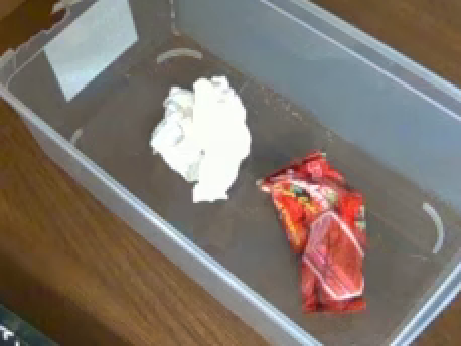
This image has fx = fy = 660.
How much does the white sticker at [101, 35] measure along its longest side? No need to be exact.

8 cm

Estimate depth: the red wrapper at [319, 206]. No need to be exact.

45 cm

